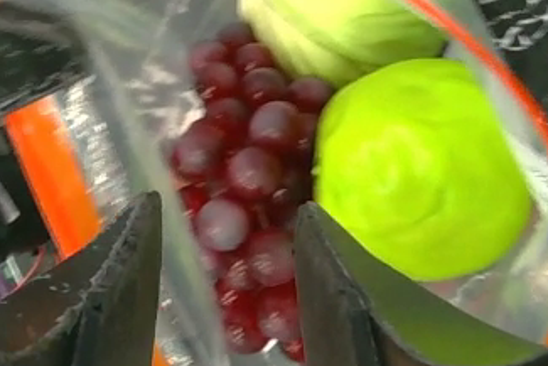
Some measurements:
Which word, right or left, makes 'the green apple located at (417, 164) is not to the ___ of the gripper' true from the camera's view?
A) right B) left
B
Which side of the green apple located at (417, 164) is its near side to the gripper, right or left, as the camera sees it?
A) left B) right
A
